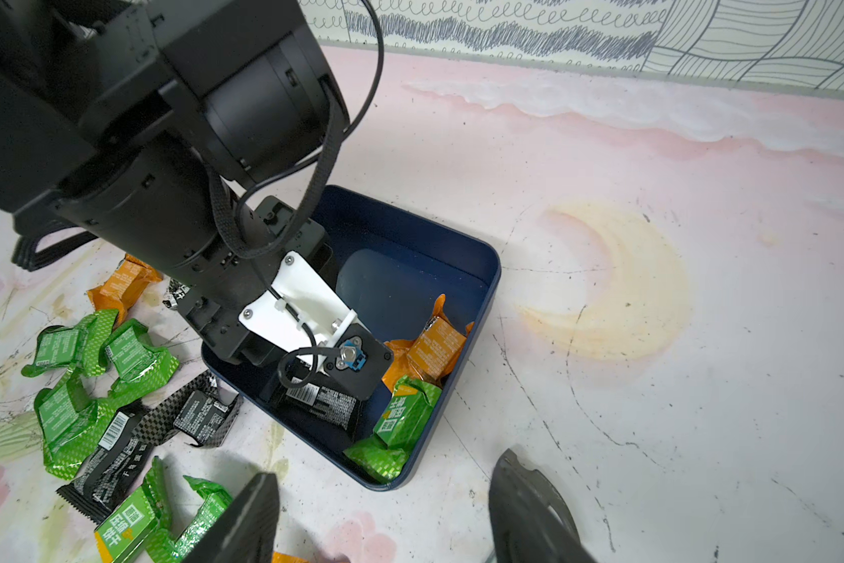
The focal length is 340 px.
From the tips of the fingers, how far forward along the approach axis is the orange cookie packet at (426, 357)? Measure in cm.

Around 16.0 cm forward.

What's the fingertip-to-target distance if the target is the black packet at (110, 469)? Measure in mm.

Roughly 294 mm.

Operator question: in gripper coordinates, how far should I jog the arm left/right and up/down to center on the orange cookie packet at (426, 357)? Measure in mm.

Shift 35 mm right and 74 mm down.

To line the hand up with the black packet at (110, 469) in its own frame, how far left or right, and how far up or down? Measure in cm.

It's 22.0 cm left and 15.2 cm down in the gripper's frame.

